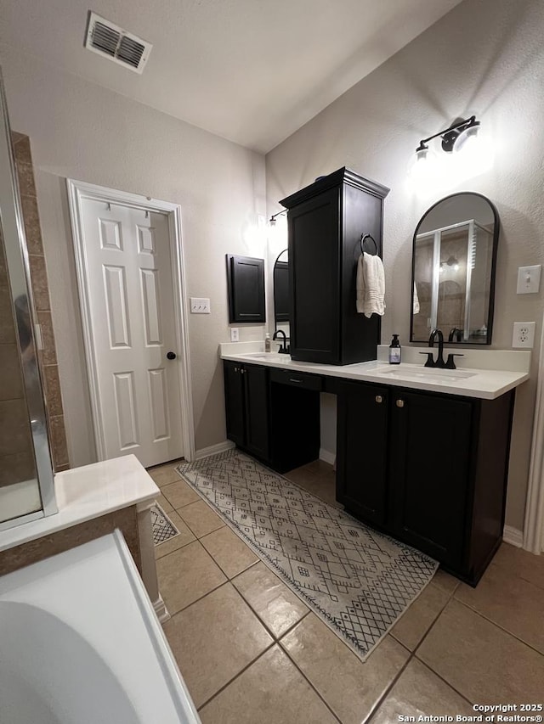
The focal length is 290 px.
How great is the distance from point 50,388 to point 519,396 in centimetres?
270

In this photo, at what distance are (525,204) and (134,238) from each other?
7.83ft

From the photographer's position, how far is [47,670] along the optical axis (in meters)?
0.71

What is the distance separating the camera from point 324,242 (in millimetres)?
1807

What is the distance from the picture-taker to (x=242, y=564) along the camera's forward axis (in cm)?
143

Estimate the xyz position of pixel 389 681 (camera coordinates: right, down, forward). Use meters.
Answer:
(0.38, 1.03, 0.95)

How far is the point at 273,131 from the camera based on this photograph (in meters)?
2.47

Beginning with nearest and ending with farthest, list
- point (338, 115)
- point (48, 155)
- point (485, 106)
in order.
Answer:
point (485, 106)
point (48, 155)
point (338, 115)

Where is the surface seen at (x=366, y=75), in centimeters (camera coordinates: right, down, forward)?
(63, -189, 194)

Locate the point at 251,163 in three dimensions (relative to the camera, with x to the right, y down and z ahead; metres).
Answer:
(-0.19, -1.83, 2.71)

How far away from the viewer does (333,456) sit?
2.39 meters

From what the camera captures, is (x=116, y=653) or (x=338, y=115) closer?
(x=116, y=653)

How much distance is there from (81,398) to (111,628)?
168 centimetres

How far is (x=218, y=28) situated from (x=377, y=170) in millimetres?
1190

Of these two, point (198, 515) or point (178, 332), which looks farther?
point (178, 332)

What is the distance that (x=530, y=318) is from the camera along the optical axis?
142 centimetres

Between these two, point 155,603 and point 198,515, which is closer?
point 155,603

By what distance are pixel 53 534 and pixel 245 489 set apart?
1316mm

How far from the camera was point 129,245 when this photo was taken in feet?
7.18

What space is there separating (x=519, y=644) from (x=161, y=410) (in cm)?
237

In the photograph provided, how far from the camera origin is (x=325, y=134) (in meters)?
2.25

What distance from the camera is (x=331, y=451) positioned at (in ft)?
7.94

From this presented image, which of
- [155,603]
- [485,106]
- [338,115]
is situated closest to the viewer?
[155,603]
